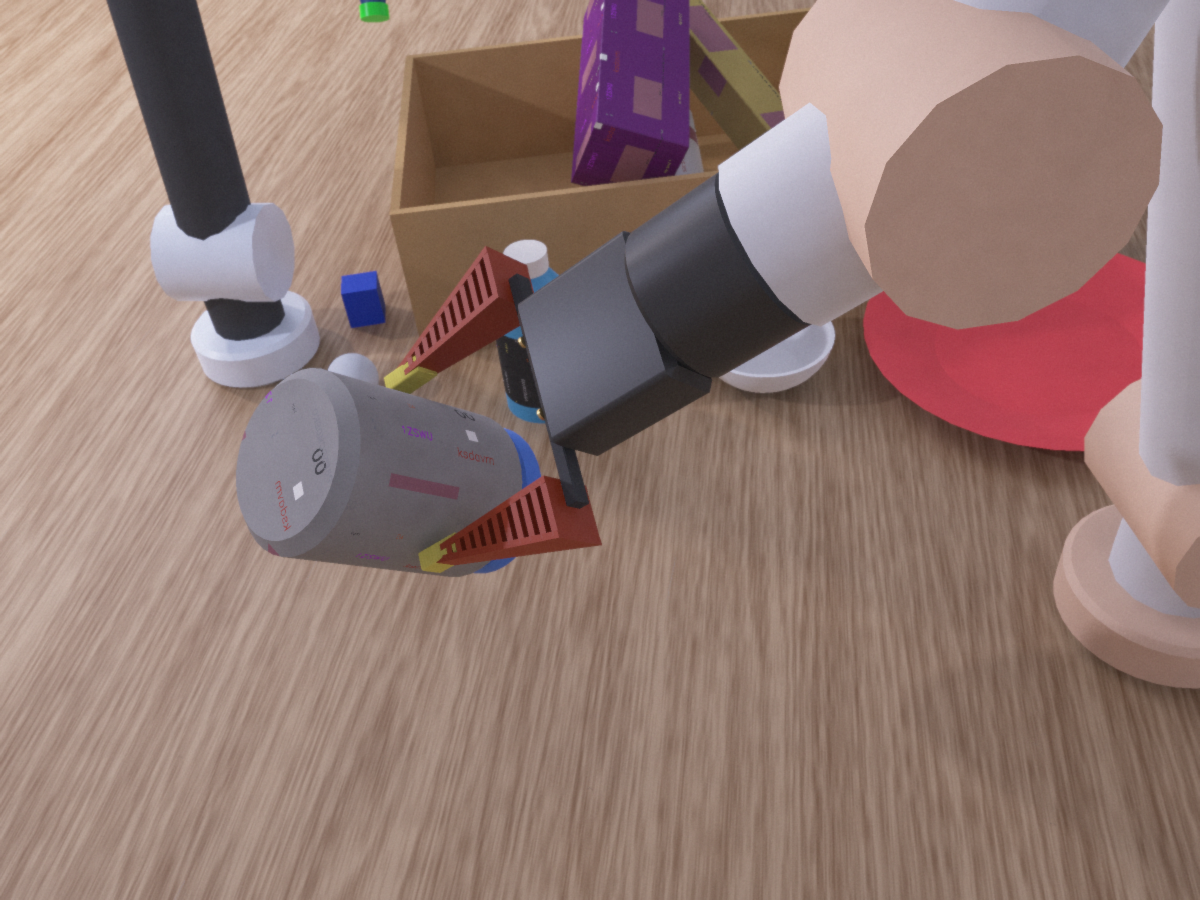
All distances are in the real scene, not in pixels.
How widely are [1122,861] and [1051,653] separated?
4.96 inches

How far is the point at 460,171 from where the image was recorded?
1.110m

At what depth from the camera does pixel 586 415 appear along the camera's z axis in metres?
0.414

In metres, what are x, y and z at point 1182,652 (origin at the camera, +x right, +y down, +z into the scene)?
(0.314, 0.109, 0.585)

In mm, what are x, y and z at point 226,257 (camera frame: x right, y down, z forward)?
(-278, -143, 806)

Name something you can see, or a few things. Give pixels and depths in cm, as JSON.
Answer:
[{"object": "jar", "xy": [371, 473], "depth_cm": 43.5}, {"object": "block", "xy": [363, 299], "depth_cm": 91.1}]

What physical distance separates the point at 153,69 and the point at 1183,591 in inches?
27.90

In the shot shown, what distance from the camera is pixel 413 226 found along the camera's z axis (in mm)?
834

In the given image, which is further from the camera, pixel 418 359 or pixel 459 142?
pixel 459 142

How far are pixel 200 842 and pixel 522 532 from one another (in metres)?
0.303

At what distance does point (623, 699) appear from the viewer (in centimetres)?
63.1

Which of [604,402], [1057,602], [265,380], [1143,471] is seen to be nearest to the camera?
[604,402]

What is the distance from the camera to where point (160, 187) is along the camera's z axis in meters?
1.146

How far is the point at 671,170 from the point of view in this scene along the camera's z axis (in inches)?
33.25

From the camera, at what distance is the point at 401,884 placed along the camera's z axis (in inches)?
22.05

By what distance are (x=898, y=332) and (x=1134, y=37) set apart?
0.517 m

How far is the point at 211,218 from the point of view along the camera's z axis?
2.622ft

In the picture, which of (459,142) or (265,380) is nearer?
(265,380)
